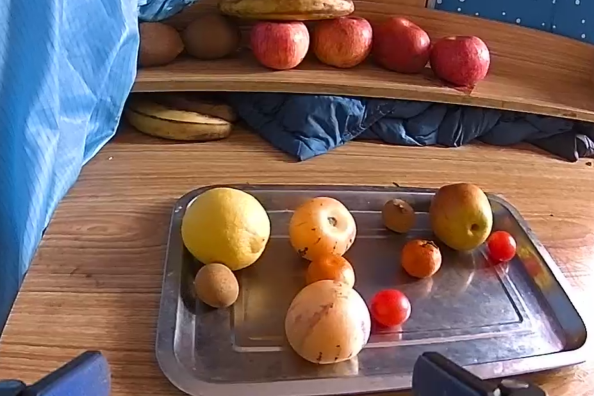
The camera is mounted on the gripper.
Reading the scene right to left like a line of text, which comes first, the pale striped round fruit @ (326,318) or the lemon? The pale striped round fruit
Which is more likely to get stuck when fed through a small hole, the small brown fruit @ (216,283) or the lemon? The lemon
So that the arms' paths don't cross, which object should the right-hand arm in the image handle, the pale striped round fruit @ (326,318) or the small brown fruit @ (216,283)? The pale striped round fruit
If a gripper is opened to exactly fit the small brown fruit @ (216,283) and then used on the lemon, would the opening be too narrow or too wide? Too narrow
